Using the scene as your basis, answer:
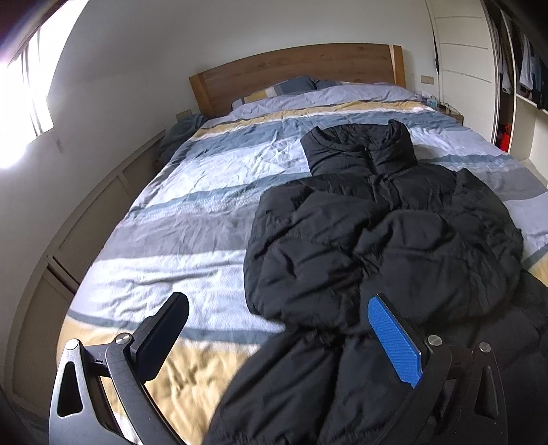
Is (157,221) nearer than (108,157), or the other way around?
(157,221)

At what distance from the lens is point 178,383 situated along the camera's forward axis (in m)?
0.231

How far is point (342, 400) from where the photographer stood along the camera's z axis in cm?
14.4

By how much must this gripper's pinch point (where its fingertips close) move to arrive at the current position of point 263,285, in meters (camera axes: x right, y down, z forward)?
(-0.018, 0.030, 0.124)

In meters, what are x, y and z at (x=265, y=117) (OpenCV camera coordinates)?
(-0.080, -0.727, 1.186)

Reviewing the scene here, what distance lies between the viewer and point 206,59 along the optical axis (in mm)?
1231

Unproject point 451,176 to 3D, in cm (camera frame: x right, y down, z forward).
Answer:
(38.7, -12.5, 34.0)

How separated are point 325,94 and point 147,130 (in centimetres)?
145.2

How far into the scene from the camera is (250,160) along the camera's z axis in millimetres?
700

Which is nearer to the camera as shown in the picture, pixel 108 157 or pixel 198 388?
pixel 198 388

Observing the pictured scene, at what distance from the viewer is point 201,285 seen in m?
0.351

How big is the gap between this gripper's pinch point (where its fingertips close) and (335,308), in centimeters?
10.0

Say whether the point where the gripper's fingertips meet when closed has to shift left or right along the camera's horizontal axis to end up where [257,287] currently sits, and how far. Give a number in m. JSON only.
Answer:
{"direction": "left", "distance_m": 0.026}

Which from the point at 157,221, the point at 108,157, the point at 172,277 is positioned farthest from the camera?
the point at 108,157

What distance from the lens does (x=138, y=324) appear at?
12.01 inches

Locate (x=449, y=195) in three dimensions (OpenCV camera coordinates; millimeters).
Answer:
(352, -78, 325)

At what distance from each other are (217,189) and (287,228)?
38.7cm

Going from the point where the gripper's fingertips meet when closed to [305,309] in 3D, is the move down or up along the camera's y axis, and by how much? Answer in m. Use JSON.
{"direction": "down", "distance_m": 0.045}

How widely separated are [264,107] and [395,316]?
148.4 cm

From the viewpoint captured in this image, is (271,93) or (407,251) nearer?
(407,251)

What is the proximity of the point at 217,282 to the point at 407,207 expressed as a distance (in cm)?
37.9

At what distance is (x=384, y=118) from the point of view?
827mm

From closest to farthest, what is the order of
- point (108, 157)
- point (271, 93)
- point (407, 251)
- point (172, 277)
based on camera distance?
point (407, 251)
point (172, 277)
point (108, 157)
point (271, 93)

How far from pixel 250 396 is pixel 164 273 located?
1.022ft

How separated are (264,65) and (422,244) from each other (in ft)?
5.710

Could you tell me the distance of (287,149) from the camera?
2.318 feet

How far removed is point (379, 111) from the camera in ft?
3.069
